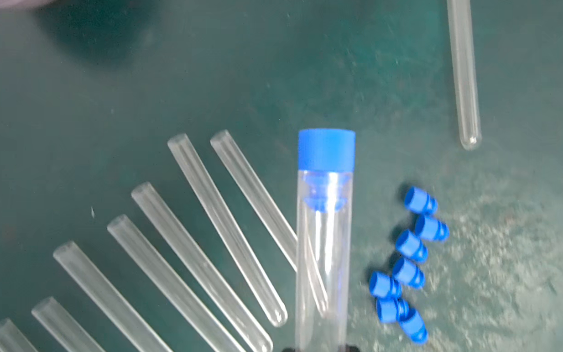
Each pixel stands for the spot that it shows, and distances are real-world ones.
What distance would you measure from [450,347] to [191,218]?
0.211 metres

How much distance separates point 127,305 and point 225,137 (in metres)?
0.142

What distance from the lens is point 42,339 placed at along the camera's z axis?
25.7 cm

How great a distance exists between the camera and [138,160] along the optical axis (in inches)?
9.91

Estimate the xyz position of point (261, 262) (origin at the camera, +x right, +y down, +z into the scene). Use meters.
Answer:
(-0.014, 0.061, 0.229)

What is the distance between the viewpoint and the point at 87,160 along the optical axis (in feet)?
0.851

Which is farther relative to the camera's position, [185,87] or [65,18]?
[65,18]

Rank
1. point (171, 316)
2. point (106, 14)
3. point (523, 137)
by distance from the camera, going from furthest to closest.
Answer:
point (106, 14), point (171, 316), point (523, 137)

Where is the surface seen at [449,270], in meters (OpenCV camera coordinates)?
(0.122, 0.064, 0.204)

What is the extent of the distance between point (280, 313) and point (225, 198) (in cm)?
9.0

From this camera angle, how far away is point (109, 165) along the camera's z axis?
0.256 meters

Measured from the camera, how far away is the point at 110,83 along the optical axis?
260 mm

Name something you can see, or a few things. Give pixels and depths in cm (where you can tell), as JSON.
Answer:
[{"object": "clear test tube", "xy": [324, 263]}, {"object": "blue stopper", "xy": [326, 149], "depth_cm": 8.0}]

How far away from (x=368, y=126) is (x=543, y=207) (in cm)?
13.6

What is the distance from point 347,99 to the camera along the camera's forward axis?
0.225 meters

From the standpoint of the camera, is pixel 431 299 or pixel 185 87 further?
pixel 185 87

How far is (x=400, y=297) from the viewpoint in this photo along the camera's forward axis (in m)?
0.208

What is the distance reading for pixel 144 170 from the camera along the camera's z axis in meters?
0.250
